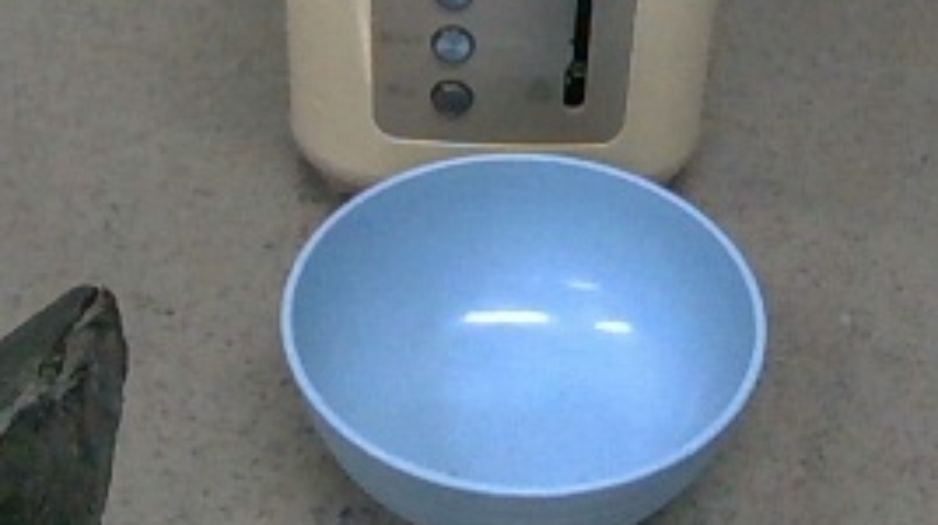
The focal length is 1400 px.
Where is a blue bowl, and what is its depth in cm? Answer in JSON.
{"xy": [526, 334], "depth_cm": 45.3}
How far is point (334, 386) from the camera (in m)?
0.40
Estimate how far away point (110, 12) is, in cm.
62.5
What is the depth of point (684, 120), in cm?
49.9
